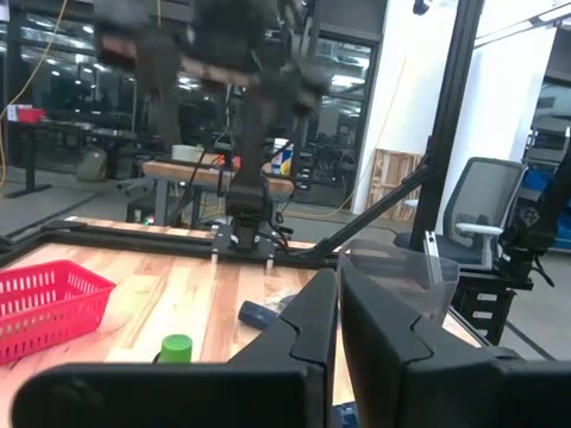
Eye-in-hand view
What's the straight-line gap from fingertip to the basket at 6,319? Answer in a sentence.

Measured from the fingertips, the basket at 6,319 is 38.9 cm away.

